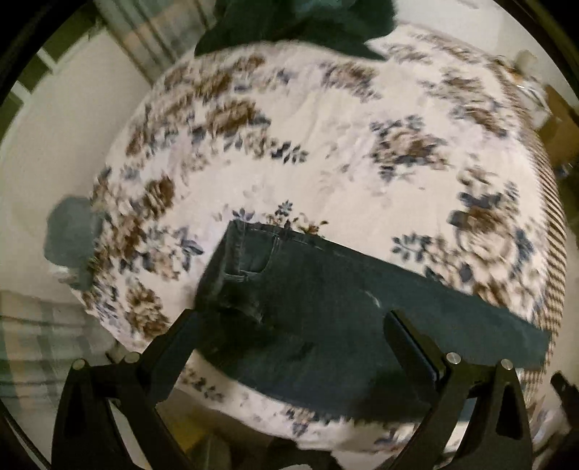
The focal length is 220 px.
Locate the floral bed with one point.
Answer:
(326, 144)

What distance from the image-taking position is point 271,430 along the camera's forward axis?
0.37 metres

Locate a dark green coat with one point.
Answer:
(300, 21)
